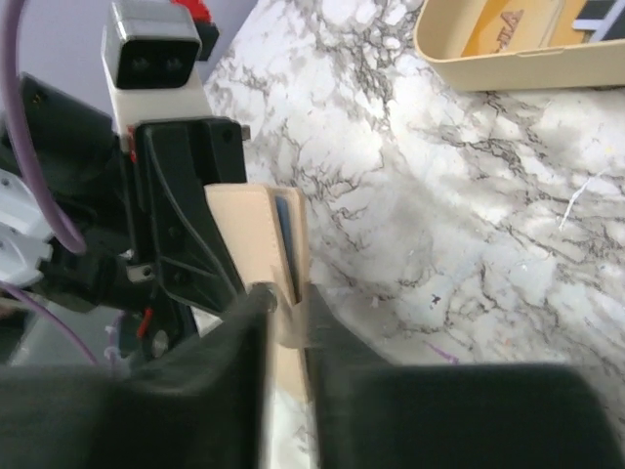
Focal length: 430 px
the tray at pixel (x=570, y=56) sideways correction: 144mm to the right.
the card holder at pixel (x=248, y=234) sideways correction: 20mm to the left.
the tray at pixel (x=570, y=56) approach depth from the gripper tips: 130mm.
